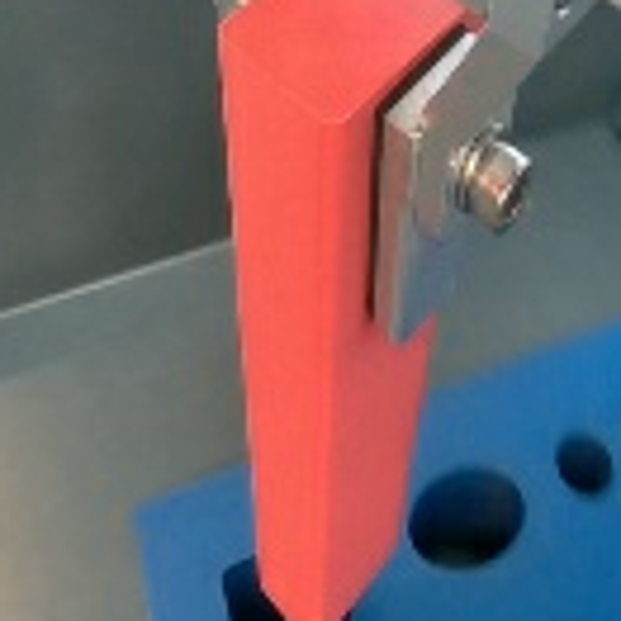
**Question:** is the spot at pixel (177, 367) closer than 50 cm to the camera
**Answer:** yes

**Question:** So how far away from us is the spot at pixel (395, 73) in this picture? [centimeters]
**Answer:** 11.4 cm

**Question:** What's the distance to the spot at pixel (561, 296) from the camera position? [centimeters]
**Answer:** 39.4 cm

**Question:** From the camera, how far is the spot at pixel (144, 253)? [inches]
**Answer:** 15.7 in

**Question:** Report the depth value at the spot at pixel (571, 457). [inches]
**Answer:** 11.8 in

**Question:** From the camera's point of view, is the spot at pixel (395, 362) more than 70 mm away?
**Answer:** yes

